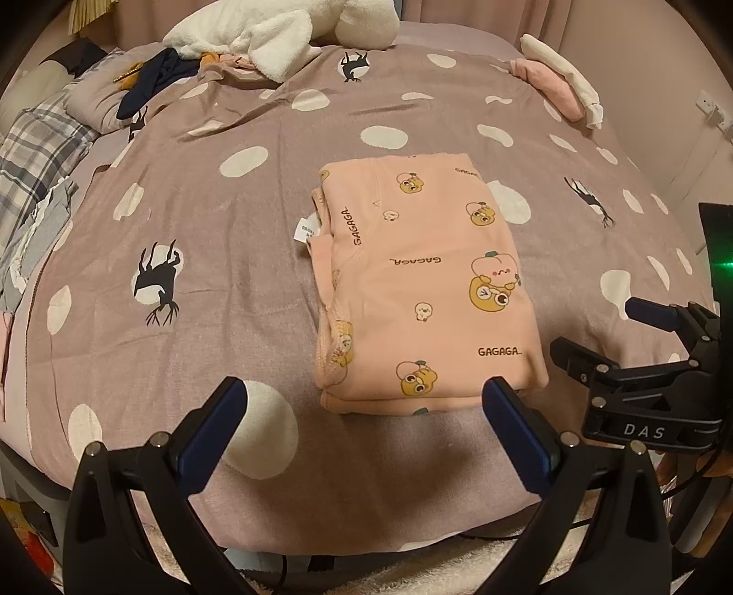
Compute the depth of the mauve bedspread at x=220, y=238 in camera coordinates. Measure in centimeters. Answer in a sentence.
In this image, the depth of the mauve bedspread at x=220, y=238 is roughly 24.2 cm.
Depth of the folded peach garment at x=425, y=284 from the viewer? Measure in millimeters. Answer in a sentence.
The depth of the folded peach garment at x=425, y=284 is 189 mm.
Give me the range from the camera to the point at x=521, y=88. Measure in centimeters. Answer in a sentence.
From the viewpoint of this photo, the point at x=521, y=88 is 44.8 cm away.
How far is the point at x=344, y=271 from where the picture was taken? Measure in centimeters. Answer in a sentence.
In this image, the depth of the point at x=344, y=271 is roughly 17.9 cm.
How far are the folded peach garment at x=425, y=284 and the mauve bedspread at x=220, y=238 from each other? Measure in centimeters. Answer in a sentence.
Measured point to point, the folded peach garment at x=425, y=284 and the mauve bedspread at x=220, y=238 are 19.6 cm apart.
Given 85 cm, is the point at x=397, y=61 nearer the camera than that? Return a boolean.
True
